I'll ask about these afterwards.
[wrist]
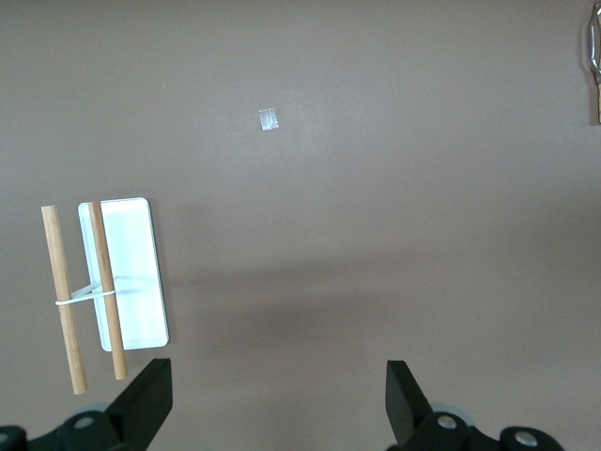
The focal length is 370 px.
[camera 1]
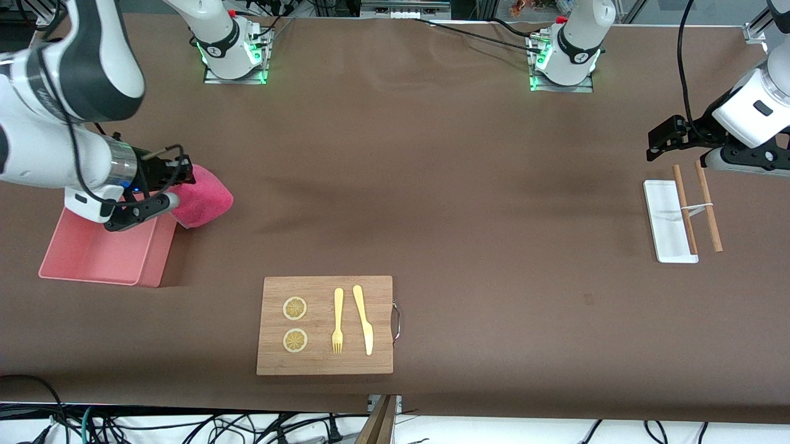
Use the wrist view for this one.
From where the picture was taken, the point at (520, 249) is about 22.9in away.
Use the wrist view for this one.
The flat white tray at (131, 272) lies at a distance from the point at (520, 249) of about 24.5in.
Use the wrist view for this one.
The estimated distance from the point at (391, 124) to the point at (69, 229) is 20.6in.
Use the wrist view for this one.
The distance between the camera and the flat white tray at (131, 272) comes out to 22.5in.
